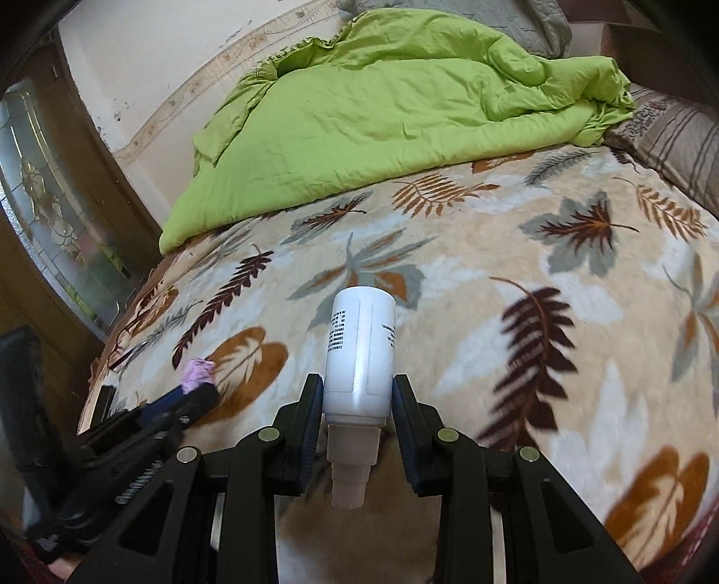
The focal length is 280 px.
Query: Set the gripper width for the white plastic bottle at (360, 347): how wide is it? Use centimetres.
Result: 2.8
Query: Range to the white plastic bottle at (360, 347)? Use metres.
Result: 0.112
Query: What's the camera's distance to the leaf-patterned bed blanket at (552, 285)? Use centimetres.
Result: 18.5
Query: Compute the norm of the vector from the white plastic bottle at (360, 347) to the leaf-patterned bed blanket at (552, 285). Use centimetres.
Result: 18.1
